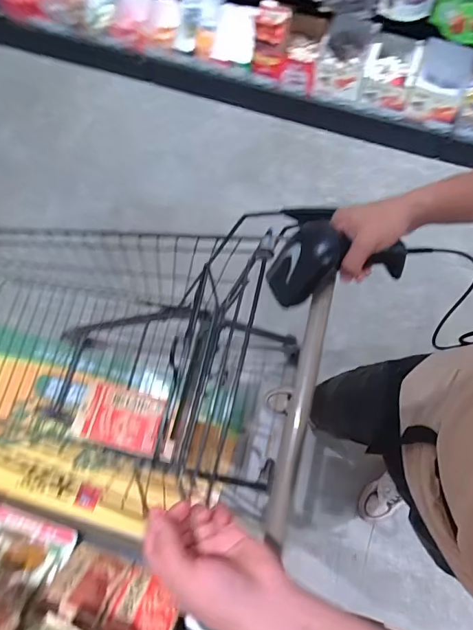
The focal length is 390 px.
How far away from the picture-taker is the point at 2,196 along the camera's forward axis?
5.391ft

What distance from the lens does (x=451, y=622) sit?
1051 millimetres

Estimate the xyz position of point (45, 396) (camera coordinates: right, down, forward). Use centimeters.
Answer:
(-64.5, 28.1, 138.8)

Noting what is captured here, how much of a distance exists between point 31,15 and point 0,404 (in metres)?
1.44

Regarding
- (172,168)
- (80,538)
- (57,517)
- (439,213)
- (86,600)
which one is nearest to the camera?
(439,213)

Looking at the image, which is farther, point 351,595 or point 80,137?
point 80,137

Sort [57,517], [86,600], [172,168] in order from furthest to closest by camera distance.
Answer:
[172,168] > [57,517] > [86,600]

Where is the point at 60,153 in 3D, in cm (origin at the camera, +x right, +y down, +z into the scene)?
(-69.4, -64.0, 169.5)

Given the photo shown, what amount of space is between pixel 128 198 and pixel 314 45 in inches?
35.42

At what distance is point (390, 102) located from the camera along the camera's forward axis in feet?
4.65

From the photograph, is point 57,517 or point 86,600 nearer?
point 86,600

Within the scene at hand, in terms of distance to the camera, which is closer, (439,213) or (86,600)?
(439,213)

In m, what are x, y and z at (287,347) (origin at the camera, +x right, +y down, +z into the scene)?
(0.170, 0.109, 1.257)

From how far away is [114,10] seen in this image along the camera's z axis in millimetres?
1635

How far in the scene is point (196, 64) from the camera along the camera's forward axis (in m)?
1.55

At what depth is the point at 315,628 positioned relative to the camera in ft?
0.86

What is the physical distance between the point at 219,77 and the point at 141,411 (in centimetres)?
131.6

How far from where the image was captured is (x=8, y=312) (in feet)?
4.80

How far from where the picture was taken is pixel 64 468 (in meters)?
1.34

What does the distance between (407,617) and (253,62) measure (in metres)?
1.92

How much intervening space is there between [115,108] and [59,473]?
1.44m

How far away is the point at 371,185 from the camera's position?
5.038ft

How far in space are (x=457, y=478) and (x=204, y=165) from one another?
1.52 metres
